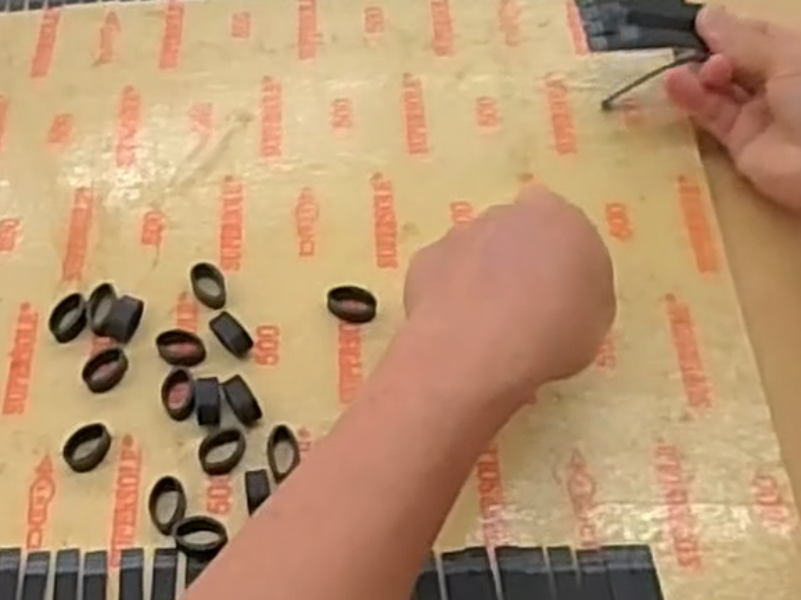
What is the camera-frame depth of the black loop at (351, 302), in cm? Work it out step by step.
Edge pixels: (326, 304), (377, 304)
Actual size across the view ≈ 2.3 cm
Size in pixels = 377 - 326 = 51 px
Focal length ≈ 1000 px
Depth = focal length × actual size / size in pixels = 1000 × 2.3 / 51 = 45.1 cm
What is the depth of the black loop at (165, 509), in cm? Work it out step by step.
Edge pixels: (167, 475), (167, 535)
Actual size across the view ≈ 2.4 cm
Size in pixels = 535 - 475 = 60 px
Depth = focal length × actual size / size in pixels = 1000 × 2.4 / 60 = 40.0 cm
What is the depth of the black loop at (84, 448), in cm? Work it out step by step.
Edge pixels: (62, 448), (110, 448)
Actual size across the view ≈ 2.0 cm
Size in pixels = 110 - 62 = 48 px
Depth = focal length × actual size / size in pixels = 1000 × 2.0 / 48 = 41.7 cm
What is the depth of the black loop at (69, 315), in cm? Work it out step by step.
Edge pixels: (67, 295), (67, 342)
Actual size across the view ≈ 2.2 cm
Size in pixels = 342 - 295 = 47 px
Depth = focal length × actual size / size in pixels = 1000 × 2.2 / 47 = 46.8 cm
